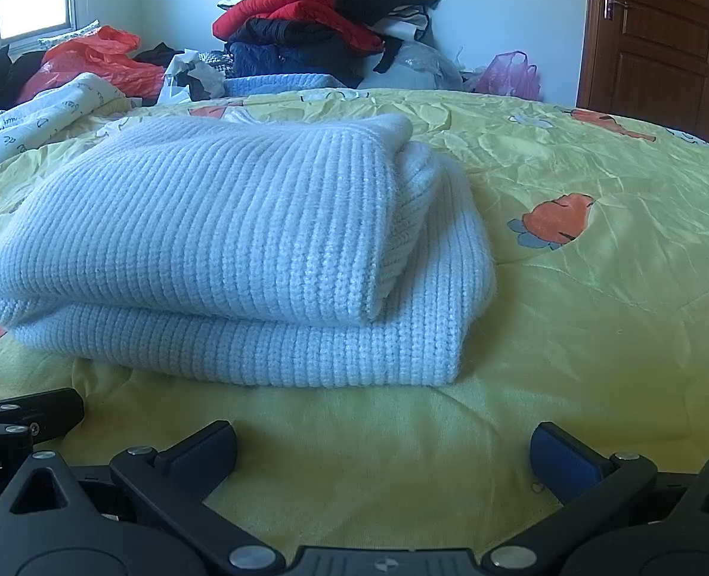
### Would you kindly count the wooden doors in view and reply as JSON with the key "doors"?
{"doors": 1}

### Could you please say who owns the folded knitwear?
Sorry, the photo can't show that.

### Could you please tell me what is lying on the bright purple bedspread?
The bedspread is actually yellow, and a folded, pale ribbed knit lies on it.

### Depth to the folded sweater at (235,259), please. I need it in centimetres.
13.7 cm

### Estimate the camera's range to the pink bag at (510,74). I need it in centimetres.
171.7 cm

